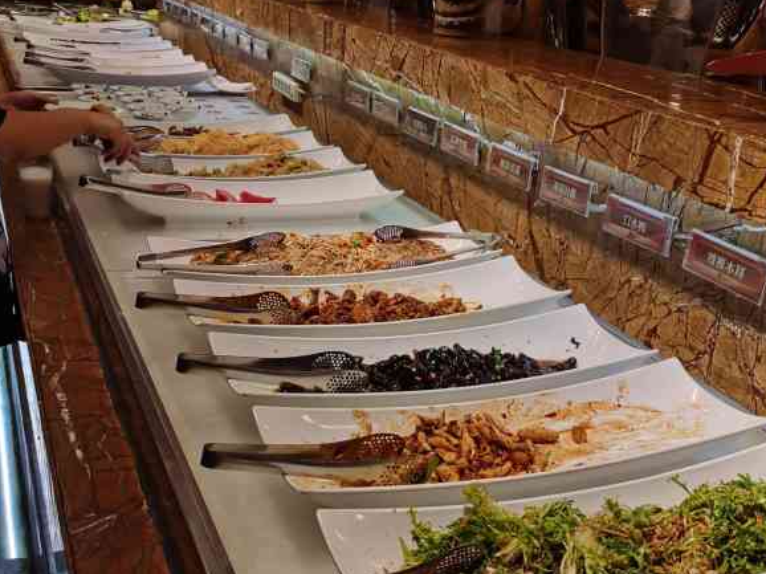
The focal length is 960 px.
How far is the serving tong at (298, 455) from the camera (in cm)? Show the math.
Edges: (199, 463), (417, 449)
Real size ≈ 23.0 cm
Apparent size = √((417 − 199)² + (463 − 449)²) = 218 px
Depth = focal length × real size / apparent size = 960 × 23.0 / 218 = 101.3 cm
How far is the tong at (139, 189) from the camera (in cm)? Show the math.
Edges: (78, 181), (207, 193)
Real size ≈ 26.9 cm
Apparent size = √((207 − 78)² + (193 − 181)²) = 130 px
Depth = focal length × real size / apparent size = 960 × 26.9 / 130 = 198.6 cm
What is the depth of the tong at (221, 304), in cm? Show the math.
Edges: (135, 305), (289, 304)
Real size ≈ 22.7 cm
Apparent size = √((289 − 135)² + (305 − 304)²) = 154 px
Depth = focal length × real size / apparent size = 960 × 22.7 / 154 = 141.5 cm
